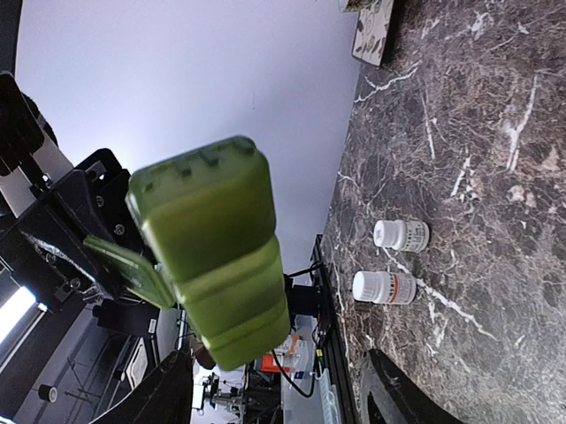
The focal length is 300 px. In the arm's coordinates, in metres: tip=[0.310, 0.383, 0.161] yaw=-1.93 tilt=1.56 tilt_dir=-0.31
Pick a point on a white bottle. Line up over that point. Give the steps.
White bottle: at (378, 287)
Spot straight below the gripper: (550, 351)
Gap right in the image ≈ -0.082 m
Gap up in the image ≈ 0.149 m
Image right, in the arm's axes = (cos(yaw), sin(yaw)) = (cos(-1.93), sin(-1.93)) = (-0.352, -0.936)
Image up, in the arm's axes = (-sin(yaw), cos(yaw)) = (0.936, -0.352)
Move = gap right · image right + gap up · image up = -0.082 · (-0.352, -0.936) + 0.149 · (0.936, -0.352) = (0.168, 0.024) m
Goal = tip + move = (0.310, 0.383) + (0.168, 0.024) = (0.478, 0.407) m
Distance to move = √(0.168² + 0.024²) = 0.170 m
Lined up before the move (within 0.02 m)? 0.170 ≥ 0.02, so no
